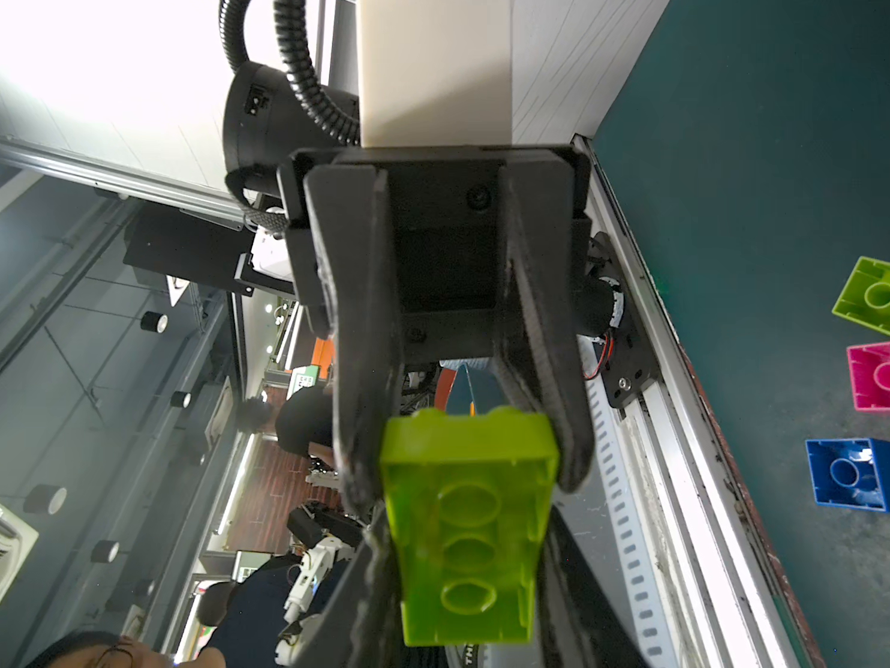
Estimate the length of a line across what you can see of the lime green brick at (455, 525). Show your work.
Actual size ≈ 2.9 cm
Opposite edges: (390, 528), (546, 523)
Apparent size = √((546 - 390)² + (528 - 523)²) = 156 px
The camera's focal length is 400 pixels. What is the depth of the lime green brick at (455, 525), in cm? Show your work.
Distance from the camera = focal length × actual size / apparent size = 400 × 2.9 / 156 = 7.4 cm
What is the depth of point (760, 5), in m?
0.350
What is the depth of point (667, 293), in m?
0.384
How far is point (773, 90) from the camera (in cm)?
32.0
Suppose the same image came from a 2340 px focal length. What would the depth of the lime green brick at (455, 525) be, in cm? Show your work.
Distance from the camera = focal length × actual size / apparent size = 2340 × 2.9 / 156 = 43.5 cm
